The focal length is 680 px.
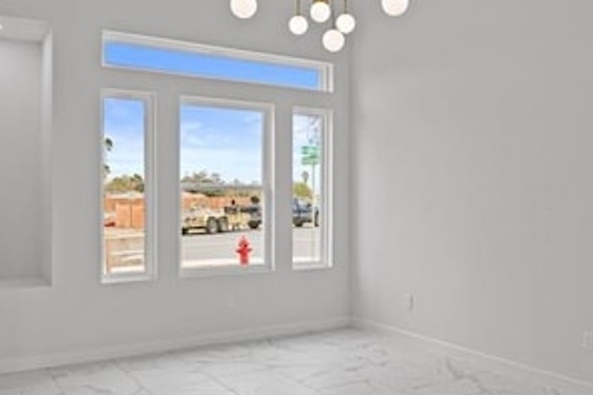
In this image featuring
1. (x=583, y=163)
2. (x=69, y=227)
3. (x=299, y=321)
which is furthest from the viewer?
(x=299, y=321)

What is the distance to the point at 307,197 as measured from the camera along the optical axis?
20.8 ft

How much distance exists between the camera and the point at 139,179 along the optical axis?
5524 mm

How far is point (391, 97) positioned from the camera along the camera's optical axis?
588 centimetres

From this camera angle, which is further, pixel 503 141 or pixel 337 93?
pixel 337 93

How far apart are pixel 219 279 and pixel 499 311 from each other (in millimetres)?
2330

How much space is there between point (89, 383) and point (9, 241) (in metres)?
1.57

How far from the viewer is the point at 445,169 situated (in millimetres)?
5293

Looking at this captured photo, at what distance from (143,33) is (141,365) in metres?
2.55

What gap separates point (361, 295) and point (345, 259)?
37cm

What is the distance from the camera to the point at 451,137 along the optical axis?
523 centimetres

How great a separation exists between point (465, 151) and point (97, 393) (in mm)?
3090

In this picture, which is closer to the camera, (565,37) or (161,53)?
(565,37)

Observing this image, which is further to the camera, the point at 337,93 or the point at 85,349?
the point at 337,93

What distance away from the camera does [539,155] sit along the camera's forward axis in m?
4.49

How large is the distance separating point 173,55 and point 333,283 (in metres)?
2.50

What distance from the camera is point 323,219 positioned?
252 inches

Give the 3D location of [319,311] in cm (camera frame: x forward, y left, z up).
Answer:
(625, -23, -105)

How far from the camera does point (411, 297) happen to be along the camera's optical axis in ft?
18.6

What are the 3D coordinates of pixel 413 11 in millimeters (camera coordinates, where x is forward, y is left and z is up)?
(5609, -993, 1566)

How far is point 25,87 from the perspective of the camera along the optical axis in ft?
18.4

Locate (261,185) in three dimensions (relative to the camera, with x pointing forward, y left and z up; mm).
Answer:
(6135, 303, 111)

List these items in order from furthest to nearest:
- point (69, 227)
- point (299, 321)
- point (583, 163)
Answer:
point (299, 321)
point (69, 227)
point (583, 163)
